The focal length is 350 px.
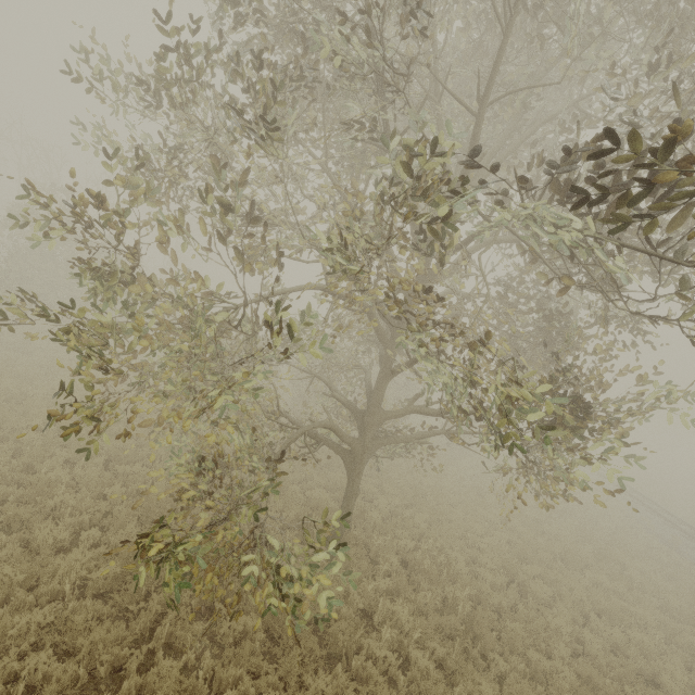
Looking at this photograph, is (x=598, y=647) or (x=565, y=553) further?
(x=565, y=553)

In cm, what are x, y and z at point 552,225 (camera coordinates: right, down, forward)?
(249, -149, 423)

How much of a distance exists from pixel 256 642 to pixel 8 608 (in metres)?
4.15

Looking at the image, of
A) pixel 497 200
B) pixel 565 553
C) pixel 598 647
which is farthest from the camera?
pixel 565 553

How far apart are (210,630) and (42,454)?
264 inches

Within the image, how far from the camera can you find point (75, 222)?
179 inches

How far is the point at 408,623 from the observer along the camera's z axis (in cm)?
758

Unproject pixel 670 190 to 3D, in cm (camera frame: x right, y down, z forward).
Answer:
(285, -138, 306)

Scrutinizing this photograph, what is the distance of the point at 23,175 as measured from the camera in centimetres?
2511

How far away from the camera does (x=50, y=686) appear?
4.68 m

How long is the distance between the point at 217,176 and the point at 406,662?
9.73 meters

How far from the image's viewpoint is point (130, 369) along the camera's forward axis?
16.9ft

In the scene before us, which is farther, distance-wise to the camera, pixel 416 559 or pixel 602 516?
pixel 602 516

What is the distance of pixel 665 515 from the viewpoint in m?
21.6

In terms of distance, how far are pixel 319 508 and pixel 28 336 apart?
341 inches

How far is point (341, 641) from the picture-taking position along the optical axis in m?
6.88

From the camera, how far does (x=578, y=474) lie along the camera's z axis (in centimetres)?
521

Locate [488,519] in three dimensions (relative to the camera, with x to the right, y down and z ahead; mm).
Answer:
(5713, 6992, 14117)

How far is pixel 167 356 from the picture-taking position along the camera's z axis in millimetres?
5469

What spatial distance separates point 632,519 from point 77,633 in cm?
2536

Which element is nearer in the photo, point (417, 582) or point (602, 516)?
point (417, 582)

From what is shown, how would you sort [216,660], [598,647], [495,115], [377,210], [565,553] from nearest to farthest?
[377,210] < [216,660] < [495,115] < [598,647] < [565,553]
